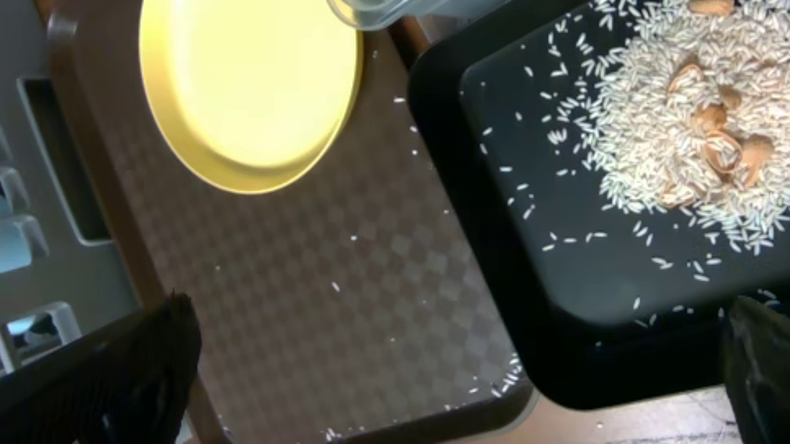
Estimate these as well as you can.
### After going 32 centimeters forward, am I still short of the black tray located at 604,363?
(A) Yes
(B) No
(B)

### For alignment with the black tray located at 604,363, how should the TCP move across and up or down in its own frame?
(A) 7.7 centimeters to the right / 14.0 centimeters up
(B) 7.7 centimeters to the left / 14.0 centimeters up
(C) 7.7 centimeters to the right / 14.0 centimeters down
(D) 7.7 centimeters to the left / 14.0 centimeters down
(C)

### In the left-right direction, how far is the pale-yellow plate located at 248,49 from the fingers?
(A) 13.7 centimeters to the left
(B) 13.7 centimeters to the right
(A)

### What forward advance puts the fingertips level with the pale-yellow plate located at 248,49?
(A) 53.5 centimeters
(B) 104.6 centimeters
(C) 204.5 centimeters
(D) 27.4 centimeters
(D)

